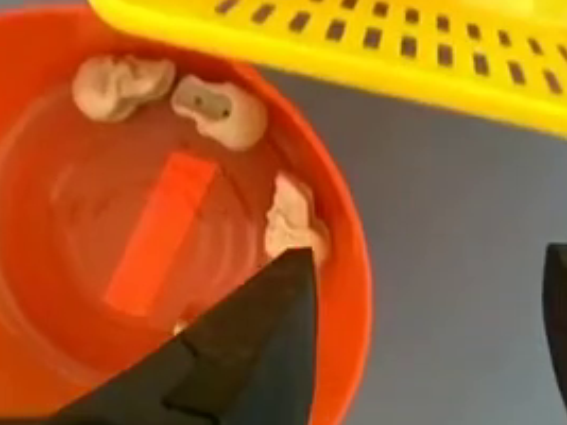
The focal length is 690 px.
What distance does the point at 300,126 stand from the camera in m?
0.133

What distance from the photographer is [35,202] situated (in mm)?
191

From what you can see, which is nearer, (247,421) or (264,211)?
(247,421)

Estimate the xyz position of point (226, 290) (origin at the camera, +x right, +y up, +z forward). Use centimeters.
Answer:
(-1.5, -2.1, 19.0)

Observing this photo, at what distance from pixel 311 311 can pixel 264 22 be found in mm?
58

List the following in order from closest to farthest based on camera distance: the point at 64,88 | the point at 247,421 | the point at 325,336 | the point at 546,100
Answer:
the point at 247,421 < the point at 546,100 < the point at 325,336 < the point at 64,88

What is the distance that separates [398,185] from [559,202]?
0.136 ft

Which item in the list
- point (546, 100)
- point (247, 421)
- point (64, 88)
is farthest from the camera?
point (64, 88)

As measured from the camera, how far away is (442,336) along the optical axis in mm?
186

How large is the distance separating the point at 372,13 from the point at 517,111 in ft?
0.151

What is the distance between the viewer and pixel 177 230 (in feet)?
0.615

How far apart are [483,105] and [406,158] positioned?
0.062 meters

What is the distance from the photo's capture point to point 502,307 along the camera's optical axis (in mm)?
181

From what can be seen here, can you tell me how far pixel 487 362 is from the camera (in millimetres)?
186

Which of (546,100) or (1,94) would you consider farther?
(1,94)

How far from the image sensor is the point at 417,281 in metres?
0.183

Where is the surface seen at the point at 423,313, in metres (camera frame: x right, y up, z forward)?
(0.038, -0.027, 0.185)

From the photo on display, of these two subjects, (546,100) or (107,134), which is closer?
(546,100)

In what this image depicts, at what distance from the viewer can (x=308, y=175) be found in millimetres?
167

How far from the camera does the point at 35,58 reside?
6.26 inches

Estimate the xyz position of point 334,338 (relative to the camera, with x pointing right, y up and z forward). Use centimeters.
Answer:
(1.1, -2.7, 15.1)

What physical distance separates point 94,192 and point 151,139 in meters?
0.022

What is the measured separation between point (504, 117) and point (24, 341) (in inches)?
5.57
